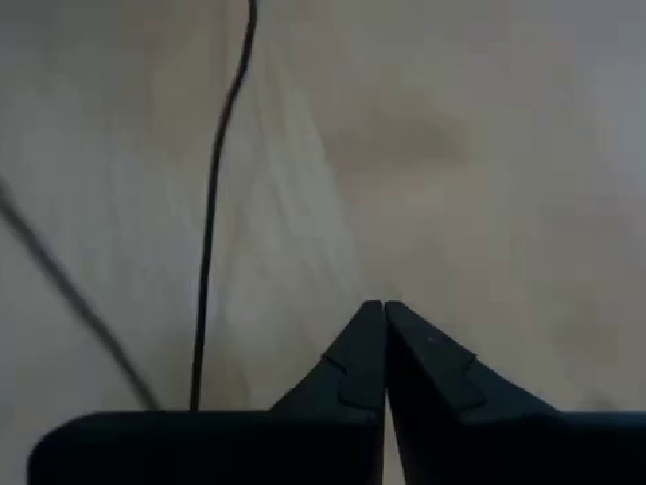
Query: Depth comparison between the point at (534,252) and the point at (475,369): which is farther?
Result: the point at (534,252)
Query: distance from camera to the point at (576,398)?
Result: 124mm
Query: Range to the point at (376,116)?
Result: 137mm
